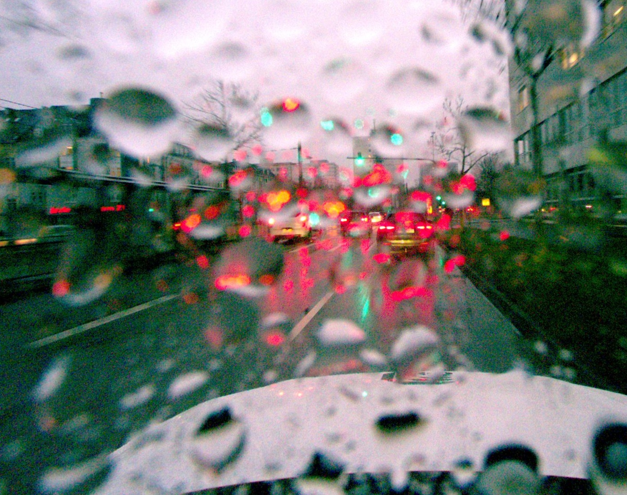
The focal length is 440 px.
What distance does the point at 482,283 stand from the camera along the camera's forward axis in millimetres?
8408

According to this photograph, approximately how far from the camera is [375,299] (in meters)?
13.1

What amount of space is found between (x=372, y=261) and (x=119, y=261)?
7534 mm

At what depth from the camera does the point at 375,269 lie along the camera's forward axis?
1301cm

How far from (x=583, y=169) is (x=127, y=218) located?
836 inches

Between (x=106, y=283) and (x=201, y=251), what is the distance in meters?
6.44

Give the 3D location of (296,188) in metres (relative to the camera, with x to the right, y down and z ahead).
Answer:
(-1.05, -4.56, 34.55)

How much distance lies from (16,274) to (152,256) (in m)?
4.86

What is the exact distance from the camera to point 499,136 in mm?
19058

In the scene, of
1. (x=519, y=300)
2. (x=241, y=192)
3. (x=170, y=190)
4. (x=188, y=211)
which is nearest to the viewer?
(x=519, y=300)

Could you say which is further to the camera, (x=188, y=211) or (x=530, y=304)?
(x=188, y=211)

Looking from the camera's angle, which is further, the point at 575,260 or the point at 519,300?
the point at 575,260

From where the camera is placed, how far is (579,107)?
65.6 feet

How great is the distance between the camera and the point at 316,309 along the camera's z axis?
23.8 ft

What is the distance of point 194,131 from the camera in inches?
923

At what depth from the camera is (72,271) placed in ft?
41.3

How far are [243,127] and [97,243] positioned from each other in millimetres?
11676

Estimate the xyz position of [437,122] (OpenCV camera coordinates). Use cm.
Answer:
(644, -638, 2141)

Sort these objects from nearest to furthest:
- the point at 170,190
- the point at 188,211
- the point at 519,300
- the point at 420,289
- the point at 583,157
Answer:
the point at 519,300 < the point at 420,289 < the point at 170,190 < the point at 188,211 < the point at 583,157

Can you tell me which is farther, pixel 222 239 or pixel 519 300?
pixel 222 239

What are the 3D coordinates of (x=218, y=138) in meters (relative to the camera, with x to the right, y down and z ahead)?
(-4.76, -5.74, 24.37)

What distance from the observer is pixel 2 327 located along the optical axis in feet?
24.0

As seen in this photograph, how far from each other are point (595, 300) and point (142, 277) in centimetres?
1063
